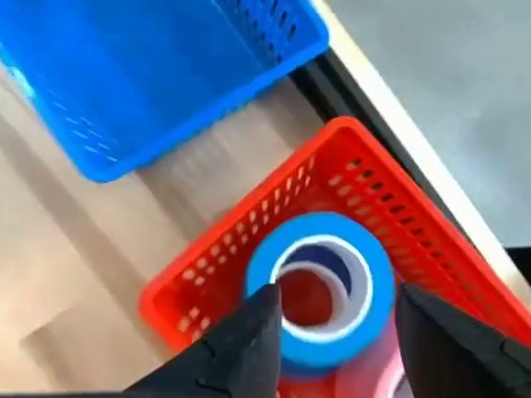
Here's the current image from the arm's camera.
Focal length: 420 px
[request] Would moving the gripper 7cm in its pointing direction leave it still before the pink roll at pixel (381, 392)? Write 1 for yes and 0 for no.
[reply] 0
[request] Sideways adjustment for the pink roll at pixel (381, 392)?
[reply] Right by 2.0cm.
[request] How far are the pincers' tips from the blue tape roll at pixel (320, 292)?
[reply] Approximately 9.5cm.
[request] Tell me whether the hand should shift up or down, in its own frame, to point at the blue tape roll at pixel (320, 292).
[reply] Down.
